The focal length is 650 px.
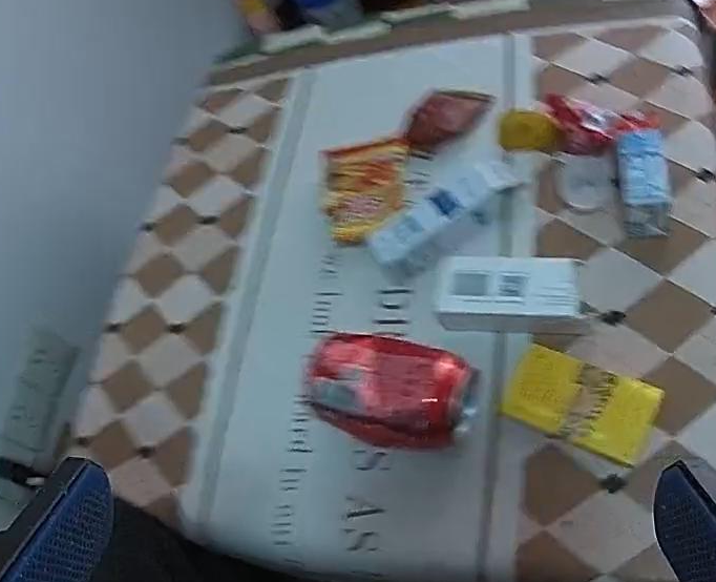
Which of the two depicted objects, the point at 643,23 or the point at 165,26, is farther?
the point at 165,26

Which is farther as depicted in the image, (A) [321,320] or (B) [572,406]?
(A) [321,320]

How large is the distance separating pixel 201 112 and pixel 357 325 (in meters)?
0.378

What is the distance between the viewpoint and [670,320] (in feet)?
1.378

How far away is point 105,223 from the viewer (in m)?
1.023

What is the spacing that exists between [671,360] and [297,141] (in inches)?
16.54

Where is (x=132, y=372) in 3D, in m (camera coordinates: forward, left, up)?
(0.589, 0.214, -0.078)

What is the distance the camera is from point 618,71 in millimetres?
539

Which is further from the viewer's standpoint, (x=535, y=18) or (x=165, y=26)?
(x=165, y=26)

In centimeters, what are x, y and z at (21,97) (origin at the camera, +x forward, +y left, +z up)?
(84.7, 50.6, 28.6)

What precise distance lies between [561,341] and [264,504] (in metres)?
0.253

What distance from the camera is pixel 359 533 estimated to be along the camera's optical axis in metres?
0.438

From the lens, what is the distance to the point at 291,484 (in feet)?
1.557

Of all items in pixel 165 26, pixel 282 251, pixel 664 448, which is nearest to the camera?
pixel 664 448

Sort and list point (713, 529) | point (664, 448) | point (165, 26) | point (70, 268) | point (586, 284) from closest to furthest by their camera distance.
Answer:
1. point (713, 529)
2. point (664, 448)
3. point (586, 284)
4. point (70, 268)
5. point (165, 26)

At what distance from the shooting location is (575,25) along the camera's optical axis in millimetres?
586

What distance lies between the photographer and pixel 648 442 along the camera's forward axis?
0.389 m

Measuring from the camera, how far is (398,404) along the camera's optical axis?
413 millimetres

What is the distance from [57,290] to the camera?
0.935m

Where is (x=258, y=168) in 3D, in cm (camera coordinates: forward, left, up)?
(65.4, 10.2, 12.5)

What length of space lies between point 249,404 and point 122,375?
155 mm

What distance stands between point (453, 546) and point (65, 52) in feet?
3.001

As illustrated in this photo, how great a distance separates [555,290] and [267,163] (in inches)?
13.58
